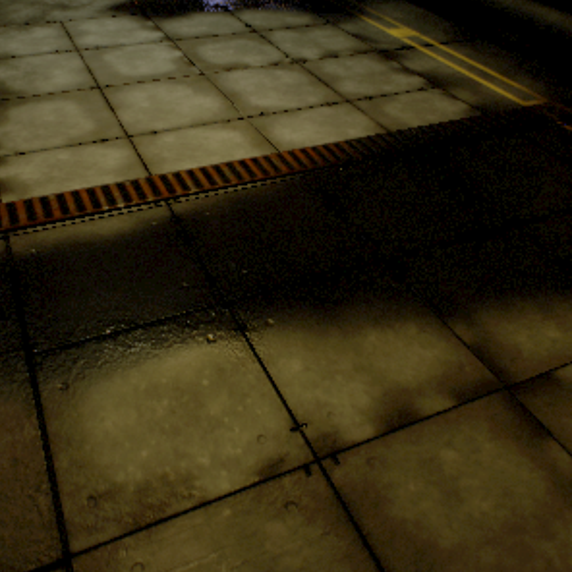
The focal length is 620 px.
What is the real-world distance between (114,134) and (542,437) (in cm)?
262

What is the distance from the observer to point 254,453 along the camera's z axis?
78.9 inches

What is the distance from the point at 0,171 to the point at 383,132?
7.24 ft

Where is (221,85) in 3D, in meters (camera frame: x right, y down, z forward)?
(-0.45, -1.39, 4.09)

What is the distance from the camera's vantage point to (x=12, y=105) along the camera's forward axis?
144 inches

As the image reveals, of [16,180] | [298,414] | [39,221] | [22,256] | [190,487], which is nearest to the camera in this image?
[190,487]

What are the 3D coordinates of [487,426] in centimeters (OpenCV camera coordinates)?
(65, 44, 216)

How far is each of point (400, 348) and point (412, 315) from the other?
7.6 inches

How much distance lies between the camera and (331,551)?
1.81m

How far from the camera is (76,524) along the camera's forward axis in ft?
5.85

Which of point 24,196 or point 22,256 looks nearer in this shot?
point 22,256

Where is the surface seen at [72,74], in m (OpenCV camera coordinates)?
(-1.50, -1.49, 4.07)

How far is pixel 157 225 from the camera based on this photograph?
9.30 feet

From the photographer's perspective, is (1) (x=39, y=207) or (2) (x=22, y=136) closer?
(1) (x=39, y=207)

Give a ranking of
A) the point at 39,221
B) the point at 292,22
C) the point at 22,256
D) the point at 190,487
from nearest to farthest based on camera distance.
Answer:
1. the point at 190,487
2. the point at 22,256
3. the point at 39,221
4. the point at 292,22

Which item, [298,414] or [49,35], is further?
[49,35]

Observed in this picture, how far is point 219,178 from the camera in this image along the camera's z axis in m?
3.15

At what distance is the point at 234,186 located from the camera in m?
3.13

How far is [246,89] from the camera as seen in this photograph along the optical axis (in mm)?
4066

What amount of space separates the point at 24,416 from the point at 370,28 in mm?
4499

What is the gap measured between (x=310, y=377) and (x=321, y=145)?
1689 millimetres

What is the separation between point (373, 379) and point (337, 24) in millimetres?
4024

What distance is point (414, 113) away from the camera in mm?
3959
